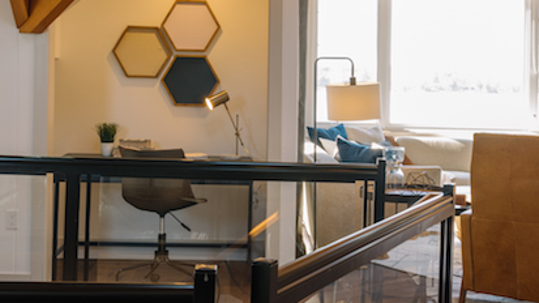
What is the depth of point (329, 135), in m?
7.301
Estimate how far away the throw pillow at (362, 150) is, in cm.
545.5
